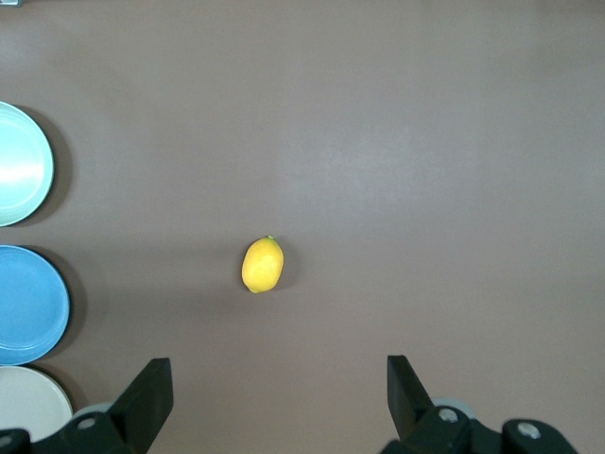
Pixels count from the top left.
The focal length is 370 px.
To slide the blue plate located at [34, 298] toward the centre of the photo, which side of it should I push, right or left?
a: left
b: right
a: left
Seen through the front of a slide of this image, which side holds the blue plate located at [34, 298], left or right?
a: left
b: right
a: left
